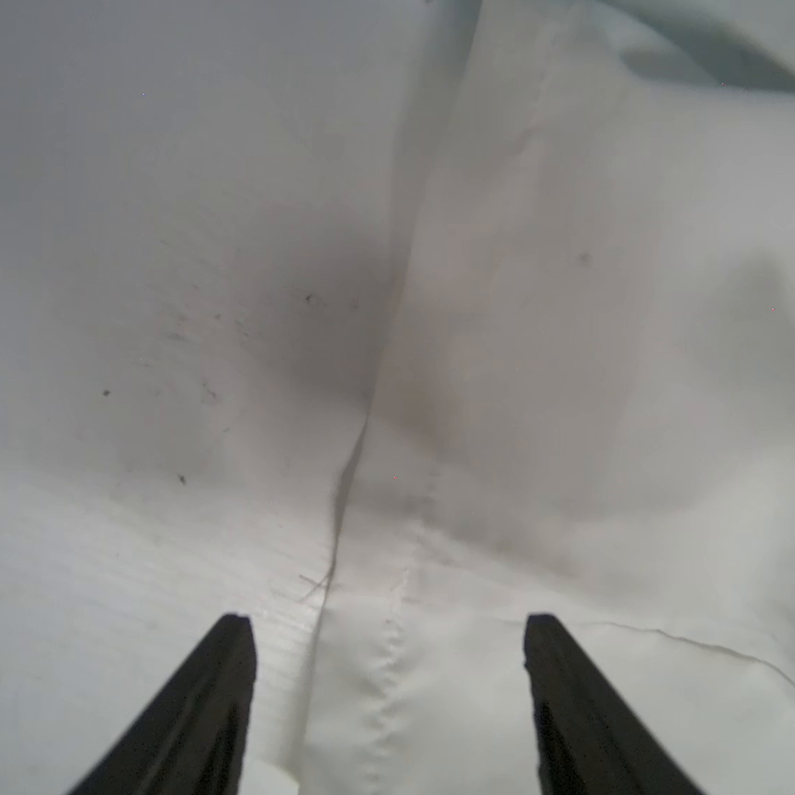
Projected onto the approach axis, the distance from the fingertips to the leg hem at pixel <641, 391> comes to 2.2in.
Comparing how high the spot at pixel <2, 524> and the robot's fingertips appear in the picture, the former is higher.
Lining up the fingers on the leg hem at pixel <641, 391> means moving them 2.8in right and 0.8in up.
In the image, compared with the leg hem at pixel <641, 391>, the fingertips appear lower.
